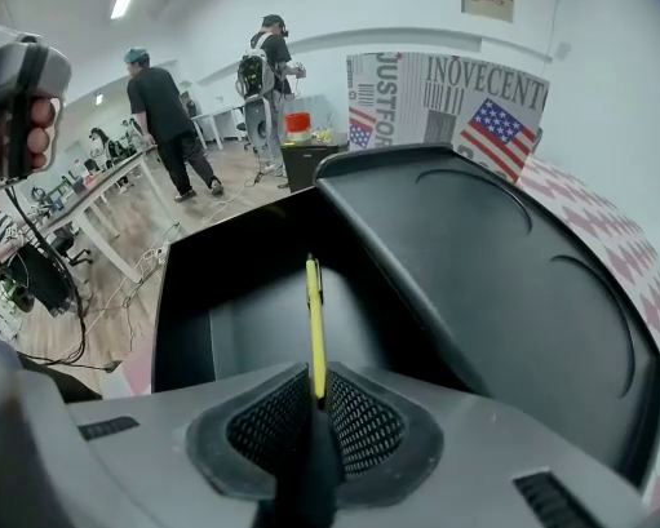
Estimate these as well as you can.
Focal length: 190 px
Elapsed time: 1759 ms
What depth would a depth sensor at the camera report for the box tray seen at (225,300)? Spell it out.
Six inches.
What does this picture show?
A gripper holds a yellow pen over an open black box in a bright workroom, with two people standing in the background.
Please tell me the depth of the spot at pixel (328,322) as seen from the camera. Spell it out.
Five inches.
Tell me whether the spot at pixel (358,332) is closer to the camera than the spot at pixel (398,230). Reply YES or NO.
NO.
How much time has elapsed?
The elapsed time is 1759 ms.
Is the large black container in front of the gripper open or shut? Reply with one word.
Open
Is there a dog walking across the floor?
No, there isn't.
what depth is the yellow pen seen at (314,325) at
Spell it out.
Five inches.
